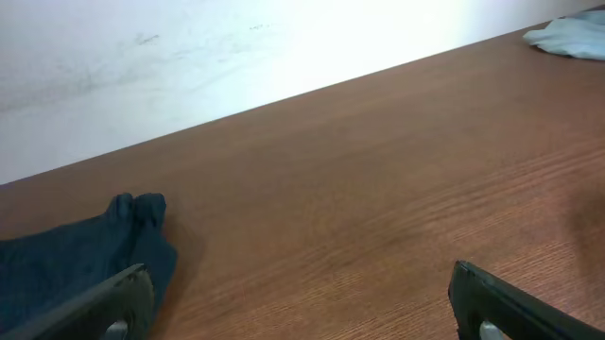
what depth is the navy garment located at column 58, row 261 at
Roughly is fine.

about 33cm

How far apart sideways are the gripper tips and the navy garment, and in what direction? Roughly is fine.

26cm to the left

